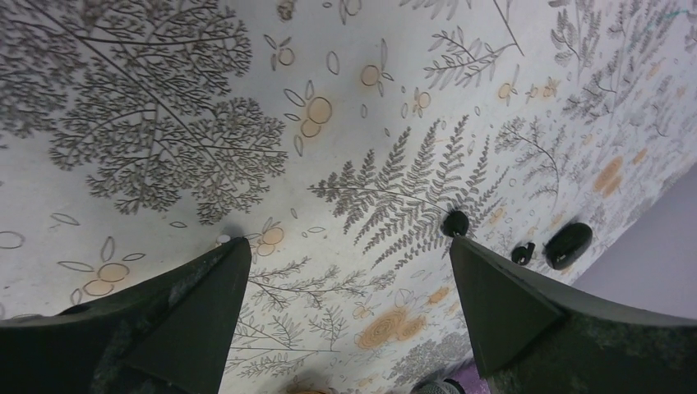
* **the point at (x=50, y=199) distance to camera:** 10.4 cm
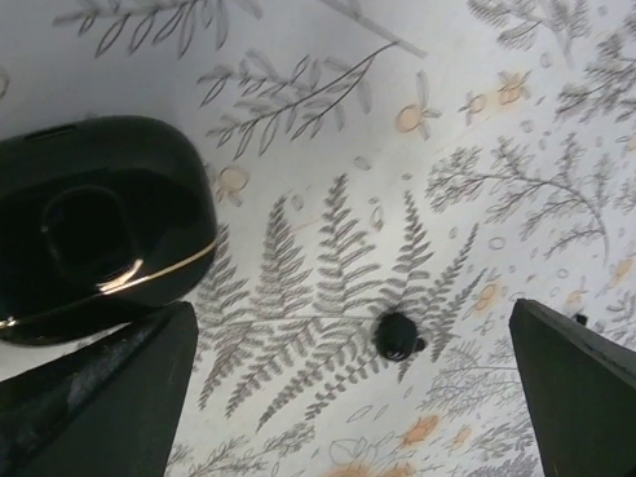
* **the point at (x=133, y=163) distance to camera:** 11.0 cm
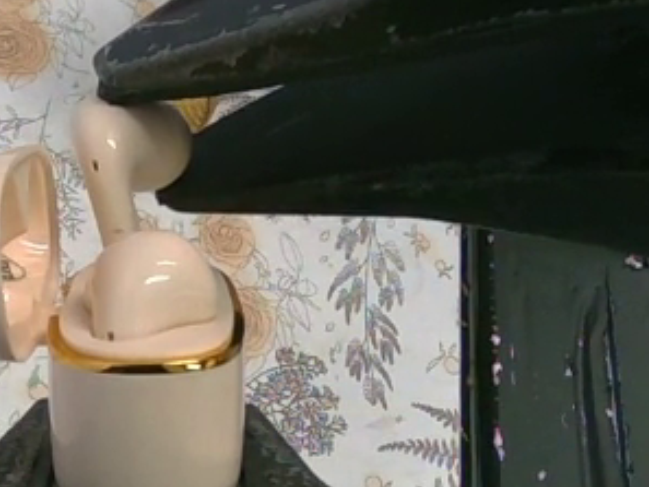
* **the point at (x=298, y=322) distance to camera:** 41.3 cm
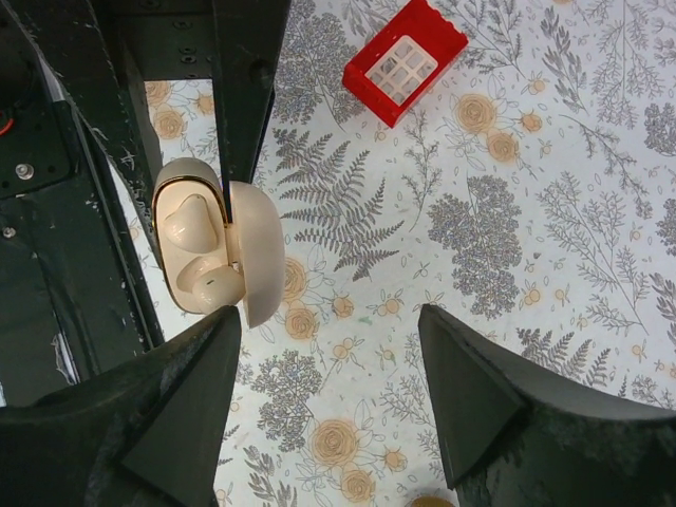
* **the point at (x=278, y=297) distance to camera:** 15.2 cm
